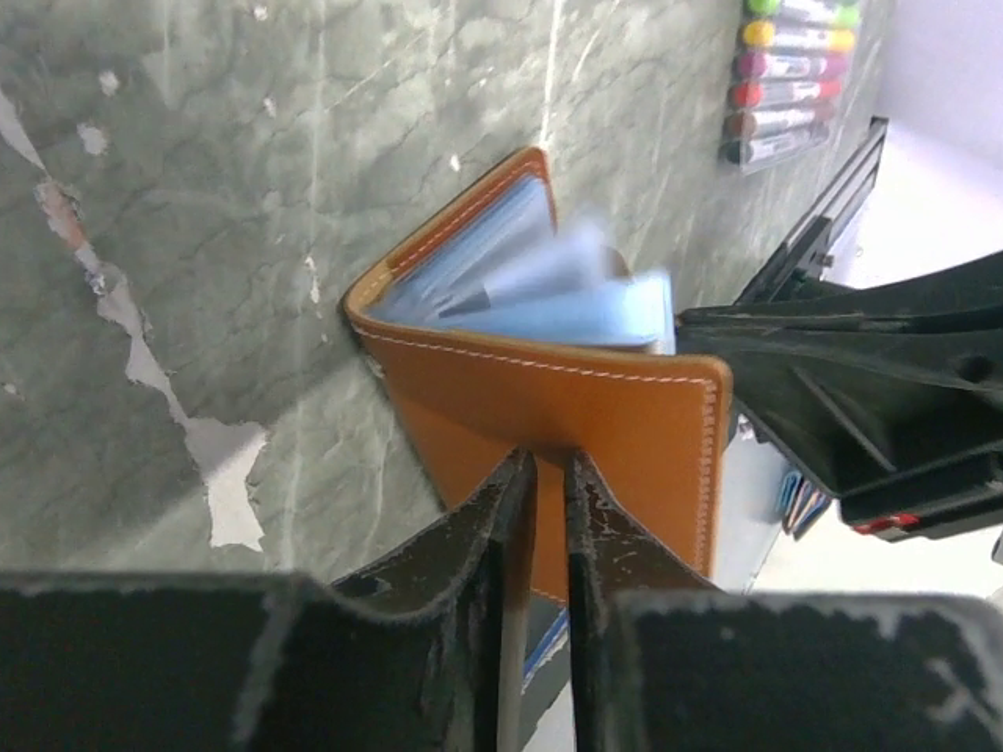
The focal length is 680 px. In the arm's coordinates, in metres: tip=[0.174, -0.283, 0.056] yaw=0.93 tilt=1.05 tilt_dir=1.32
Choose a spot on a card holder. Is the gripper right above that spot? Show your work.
Card holder: pixel (488, 392)
Spot straight below the gripper: (457, 422)
Error right in the image ≈ -0.001 m
Error up in the image ≈ 0.013 m
Image right, in the arm's axes = (cos(yaw), sin(yaw)) = (cos(0.93), sin(0.93)) = (0.598, 0.802)
Image up, in the arm's axes = (-sin(yaw), cos(yaw)) = (-0.802, 0.598)
Move = error right · image right + error up · image up = -0.001 · (0.598, 0.802) + 0.013 · (-0.802, 0.598) = (-0.011, 0.007) m
Goal = tip + move = (0.174, -0.283) + (-0.011, 0.007) = (0.163, -0.276) m
Length of the move = √((-0.011)² + 0.007²) = 0.013 m
Lined up (within 0.02 m)? 0.013 < 0.02, so yes
